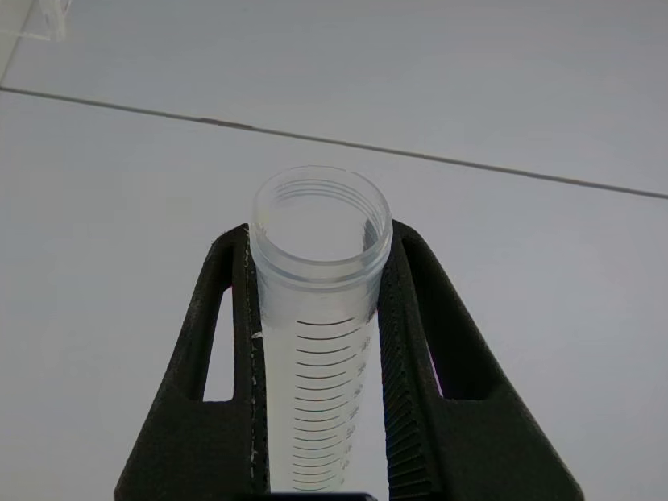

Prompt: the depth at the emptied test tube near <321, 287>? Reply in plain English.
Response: Estimated at 14.5 cm.

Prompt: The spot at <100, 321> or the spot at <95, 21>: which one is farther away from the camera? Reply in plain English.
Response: Looks like the spot at <95, 21>.

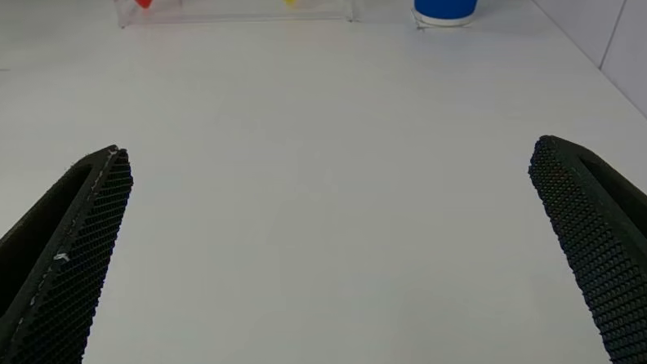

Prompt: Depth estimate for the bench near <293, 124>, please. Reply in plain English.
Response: Close to 39.1 cm.

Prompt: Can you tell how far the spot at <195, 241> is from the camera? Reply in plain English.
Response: It's roughly 29.7 cm from the lens.

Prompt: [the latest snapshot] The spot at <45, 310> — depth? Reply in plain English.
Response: That's 7.9 cm.

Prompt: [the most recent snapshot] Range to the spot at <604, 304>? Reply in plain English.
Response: Close to 9.9 cm.

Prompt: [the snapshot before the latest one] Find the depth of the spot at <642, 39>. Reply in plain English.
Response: Depth: 53.1 cm.

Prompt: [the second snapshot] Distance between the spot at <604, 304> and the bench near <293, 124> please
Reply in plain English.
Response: I get 30.8 cm.

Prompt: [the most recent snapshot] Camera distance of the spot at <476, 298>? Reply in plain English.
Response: That's 27.1 cm.

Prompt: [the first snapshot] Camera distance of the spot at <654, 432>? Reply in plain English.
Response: I'd say 36.8 cm.

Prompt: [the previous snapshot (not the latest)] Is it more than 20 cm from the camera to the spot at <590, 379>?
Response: Yes.

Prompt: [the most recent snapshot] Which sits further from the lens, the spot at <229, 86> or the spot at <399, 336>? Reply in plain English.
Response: The spot at <229, 86>, by depth.

